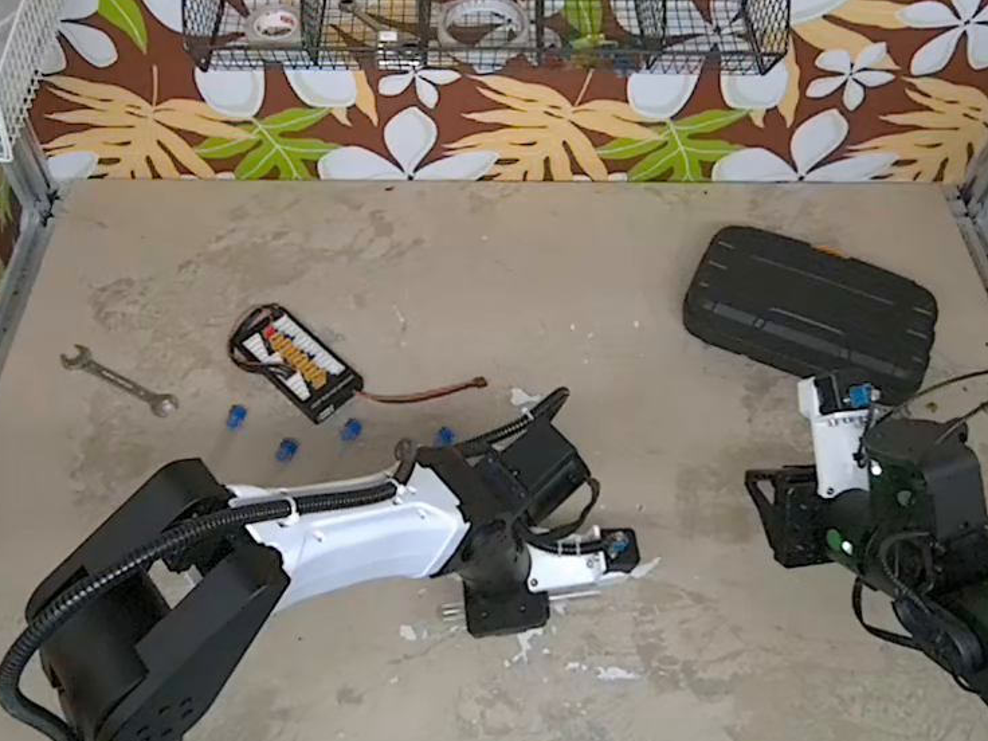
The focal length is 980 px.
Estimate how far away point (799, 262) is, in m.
1.071
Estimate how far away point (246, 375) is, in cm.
105.1
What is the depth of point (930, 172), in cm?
126.1
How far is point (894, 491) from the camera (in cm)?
62.9
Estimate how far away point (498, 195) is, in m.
1.233
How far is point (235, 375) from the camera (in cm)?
105.6
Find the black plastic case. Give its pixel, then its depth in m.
(761, 298), 1.050 m
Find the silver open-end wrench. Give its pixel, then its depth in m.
(161, 403), 1.031 m
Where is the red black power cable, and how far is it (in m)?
(482, 380), 1.044 m
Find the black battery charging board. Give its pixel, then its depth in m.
(325, 385), 1.034 m
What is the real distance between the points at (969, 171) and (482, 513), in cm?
92.6
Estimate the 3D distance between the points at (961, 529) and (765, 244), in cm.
52.2
